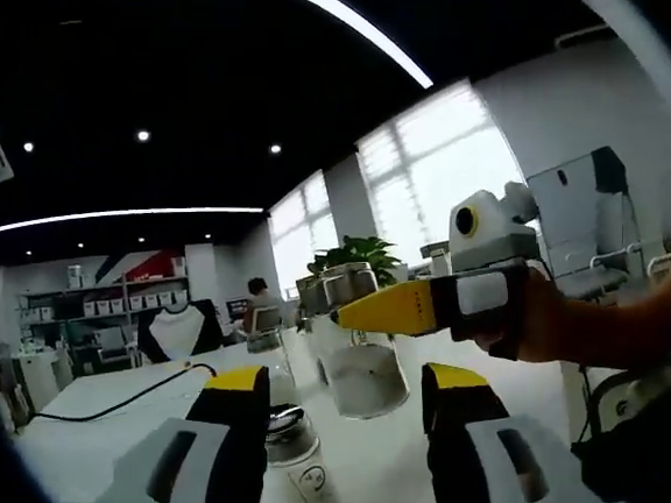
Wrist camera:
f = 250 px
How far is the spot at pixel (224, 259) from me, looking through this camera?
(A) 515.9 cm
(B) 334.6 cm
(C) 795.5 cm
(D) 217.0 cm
A
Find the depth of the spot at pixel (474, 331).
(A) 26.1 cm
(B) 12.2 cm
B
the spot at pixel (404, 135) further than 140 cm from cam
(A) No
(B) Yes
B
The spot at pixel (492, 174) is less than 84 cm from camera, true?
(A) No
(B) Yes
A
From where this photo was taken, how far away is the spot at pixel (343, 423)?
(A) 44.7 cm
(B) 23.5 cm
B
